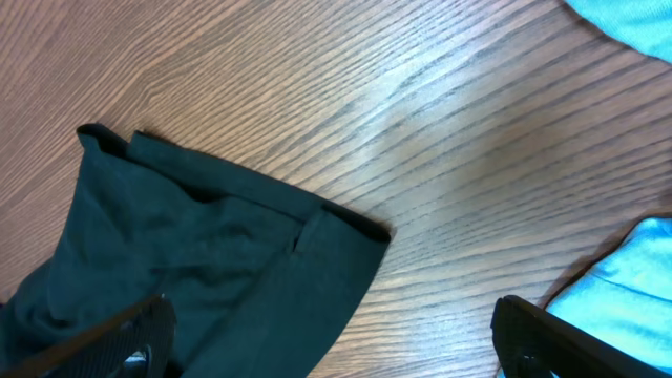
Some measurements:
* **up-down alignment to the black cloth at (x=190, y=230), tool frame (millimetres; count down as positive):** 86
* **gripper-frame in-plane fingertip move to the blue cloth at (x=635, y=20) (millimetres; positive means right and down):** 140, -76
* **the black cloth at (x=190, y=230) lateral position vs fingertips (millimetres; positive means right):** -126
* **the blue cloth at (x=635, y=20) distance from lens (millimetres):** 157
